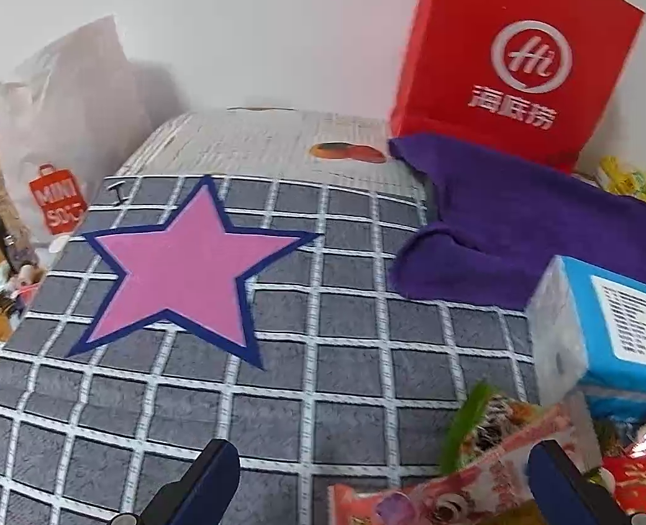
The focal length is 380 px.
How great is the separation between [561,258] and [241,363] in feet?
0.67

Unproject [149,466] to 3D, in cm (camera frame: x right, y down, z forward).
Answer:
(-8.7, 9.1, 15.0)

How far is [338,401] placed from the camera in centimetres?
18.6

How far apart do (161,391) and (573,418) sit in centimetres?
19.5

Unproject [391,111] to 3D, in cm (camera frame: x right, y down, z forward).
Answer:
(8.5, -21.1, 49.2)

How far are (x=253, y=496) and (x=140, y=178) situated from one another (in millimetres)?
290

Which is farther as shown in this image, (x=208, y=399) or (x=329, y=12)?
(x=329, y=12)

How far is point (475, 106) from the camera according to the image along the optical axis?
1.193 feet

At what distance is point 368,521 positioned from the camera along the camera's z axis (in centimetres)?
12.6

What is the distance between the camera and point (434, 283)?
24.2 cm

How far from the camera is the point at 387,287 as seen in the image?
9.92 inches

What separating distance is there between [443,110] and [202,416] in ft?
1.20

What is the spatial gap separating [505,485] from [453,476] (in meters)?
0.02

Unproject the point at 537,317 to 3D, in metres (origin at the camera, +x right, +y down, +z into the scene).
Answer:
(0.142, 0.033, 0.223)

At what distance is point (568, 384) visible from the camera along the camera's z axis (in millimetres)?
166

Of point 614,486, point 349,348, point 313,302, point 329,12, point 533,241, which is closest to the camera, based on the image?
point 614,486

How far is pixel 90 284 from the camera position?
23.8 cm

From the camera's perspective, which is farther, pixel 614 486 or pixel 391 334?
pixel 391 334

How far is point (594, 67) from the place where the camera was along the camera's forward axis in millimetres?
295

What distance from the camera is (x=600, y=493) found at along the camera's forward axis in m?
0.06

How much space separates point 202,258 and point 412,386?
16.6cm

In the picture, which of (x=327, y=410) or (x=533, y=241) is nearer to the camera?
(x=327, y=410)

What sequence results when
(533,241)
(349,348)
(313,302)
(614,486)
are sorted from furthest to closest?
(533,241)
(313,302)
(349,348)
(614,486)
